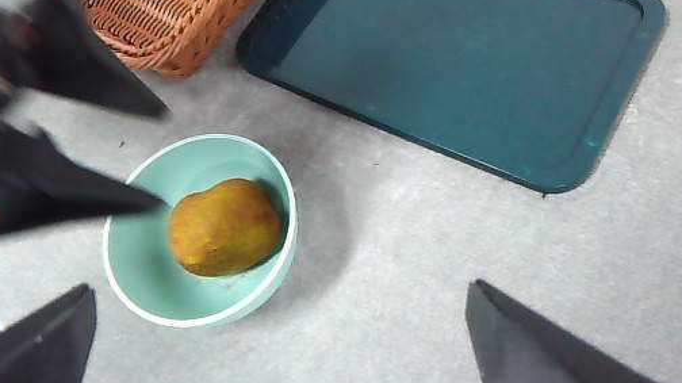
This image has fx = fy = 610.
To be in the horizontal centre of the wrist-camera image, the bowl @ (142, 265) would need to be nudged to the right.
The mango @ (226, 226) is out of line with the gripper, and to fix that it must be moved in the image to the right.
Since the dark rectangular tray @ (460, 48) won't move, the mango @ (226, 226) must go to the right in the image to meet it.
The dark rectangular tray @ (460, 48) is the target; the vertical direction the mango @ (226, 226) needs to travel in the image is up.
